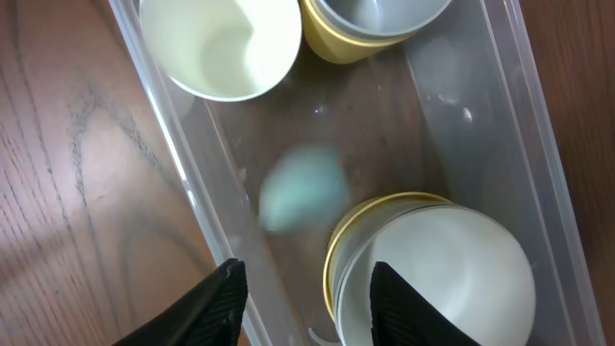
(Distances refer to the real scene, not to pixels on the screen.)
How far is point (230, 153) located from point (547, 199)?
21.0 centimetres

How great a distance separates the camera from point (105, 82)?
0.737ft

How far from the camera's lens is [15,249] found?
22.8cm

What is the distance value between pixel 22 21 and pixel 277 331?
0.297m

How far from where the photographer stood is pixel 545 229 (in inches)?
7.32

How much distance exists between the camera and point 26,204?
226mm

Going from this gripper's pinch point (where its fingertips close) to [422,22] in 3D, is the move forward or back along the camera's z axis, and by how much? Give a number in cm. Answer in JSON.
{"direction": "forward", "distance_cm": 4.4}

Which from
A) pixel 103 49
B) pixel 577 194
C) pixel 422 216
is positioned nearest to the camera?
pixel 422 216

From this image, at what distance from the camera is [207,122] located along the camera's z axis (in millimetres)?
236

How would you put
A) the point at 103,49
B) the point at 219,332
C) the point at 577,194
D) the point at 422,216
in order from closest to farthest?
the point at 219,332, the point at 422,216, the point at 103,49, the point at 577,194

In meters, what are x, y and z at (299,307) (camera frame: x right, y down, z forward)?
(-0.004, 0.113, 0.259)

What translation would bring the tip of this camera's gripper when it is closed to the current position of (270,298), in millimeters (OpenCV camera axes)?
(-28, 69, 161)

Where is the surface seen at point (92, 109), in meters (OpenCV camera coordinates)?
(-0.155, -0.046, 0.225)

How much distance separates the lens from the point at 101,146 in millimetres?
229

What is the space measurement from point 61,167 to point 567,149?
417 millimetres

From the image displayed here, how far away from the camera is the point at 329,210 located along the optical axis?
0.254 metres

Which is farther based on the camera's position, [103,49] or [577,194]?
[577,194]

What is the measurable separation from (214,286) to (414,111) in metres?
0.225

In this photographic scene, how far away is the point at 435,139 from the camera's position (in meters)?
0.260

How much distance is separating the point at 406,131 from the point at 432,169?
0.040m

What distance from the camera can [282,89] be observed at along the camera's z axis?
240mm

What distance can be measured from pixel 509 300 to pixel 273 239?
0.168 m

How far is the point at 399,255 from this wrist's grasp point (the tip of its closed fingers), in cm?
12.0

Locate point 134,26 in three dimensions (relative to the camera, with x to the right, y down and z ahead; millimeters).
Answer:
(-76, -64, 137)

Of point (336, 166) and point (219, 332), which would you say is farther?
point (336, 166)

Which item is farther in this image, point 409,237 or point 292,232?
point 292,232

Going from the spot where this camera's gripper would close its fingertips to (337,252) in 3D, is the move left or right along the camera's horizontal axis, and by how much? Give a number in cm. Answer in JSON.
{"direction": "right", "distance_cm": 2.2}
